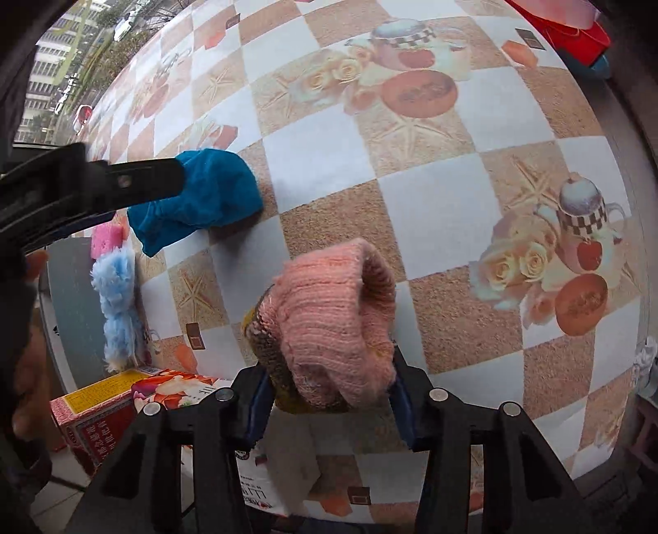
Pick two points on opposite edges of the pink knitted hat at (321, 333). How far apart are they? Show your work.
Real size ≈ 5.6 cm
Edge pixels: (254, 353), (395, 312)
Size in the image = √((395 - 254)² + (353 - 312)²) = 147 px
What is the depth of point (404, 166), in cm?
13.1
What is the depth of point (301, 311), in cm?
7.6
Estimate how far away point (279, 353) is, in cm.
8.8
